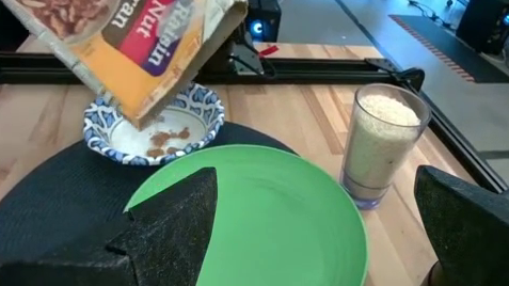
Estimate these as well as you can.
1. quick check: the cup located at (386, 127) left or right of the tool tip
right
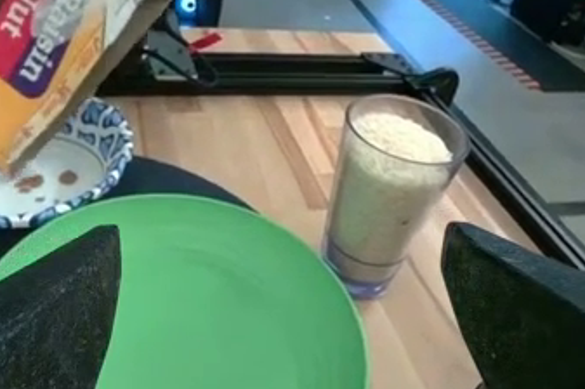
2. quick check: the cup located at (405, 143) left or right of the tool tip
right
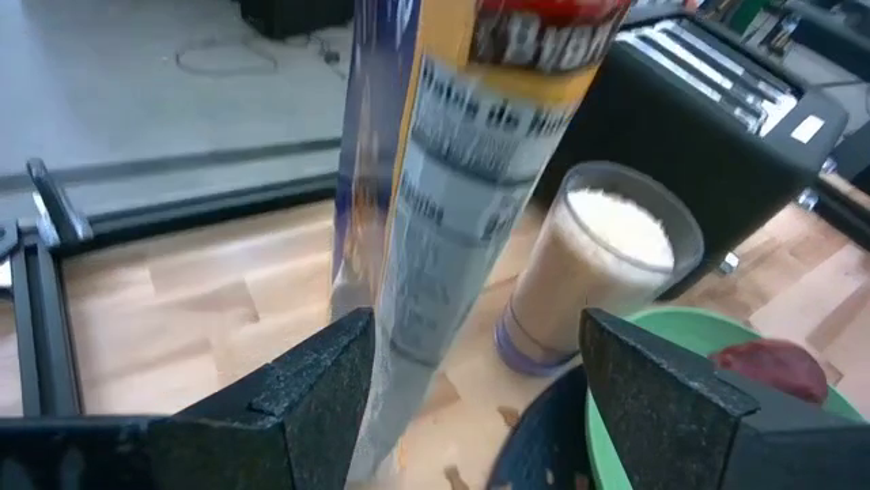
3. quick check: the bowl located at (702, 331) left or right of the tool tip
right
